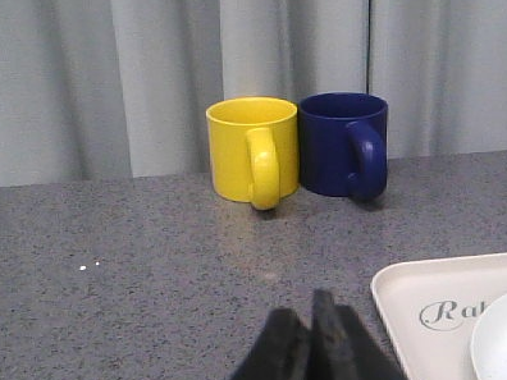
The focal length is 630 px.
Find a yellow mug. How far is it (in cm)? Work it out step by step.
Position in the image: (251, 131)
Opposite edges: (210, 155), (297, 151)
Apparent size = √((297 - 210)² + (155 - 151)²) = 87 px
Actual size ≈ 8.4 cm
Depth = focal length × actual size / apparent size = 630 × 8.4 / 87 = 60.8 cm
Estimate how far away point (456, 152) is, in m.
0.714
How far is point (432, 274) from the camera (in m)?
0.475
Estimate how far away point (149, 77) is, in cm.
63.2
